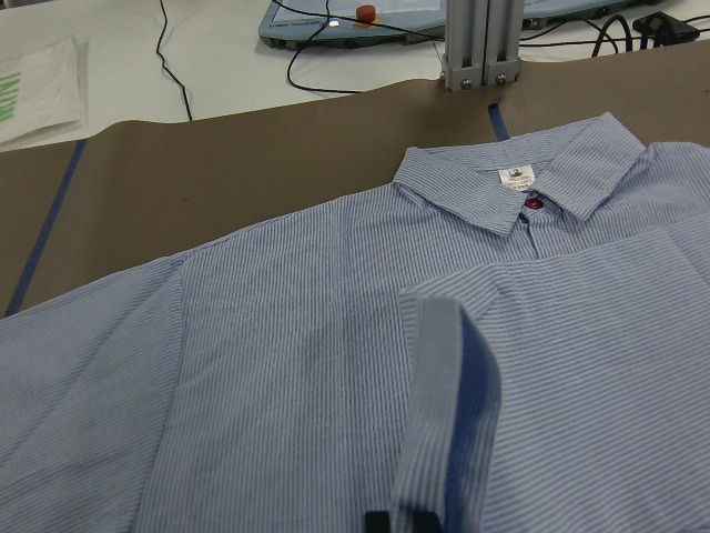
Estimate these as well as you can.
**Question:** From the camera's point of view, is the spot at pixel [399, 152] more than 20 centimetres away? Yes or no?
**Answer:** Yes.

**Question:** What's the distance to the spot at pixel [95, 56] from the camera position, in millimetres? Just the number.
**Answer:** 862

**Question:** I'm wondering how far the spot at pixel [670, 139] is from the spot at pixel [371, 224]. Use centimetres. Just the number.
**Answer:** 25.5

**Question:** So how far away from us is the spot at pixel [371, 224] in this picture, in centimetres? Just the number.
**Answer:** 39.3

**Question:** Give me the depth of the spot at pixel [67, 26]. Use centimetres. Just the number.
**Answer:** 95.4

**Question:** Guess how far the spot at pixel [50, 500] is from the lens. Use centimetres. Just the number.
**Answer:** 28.7

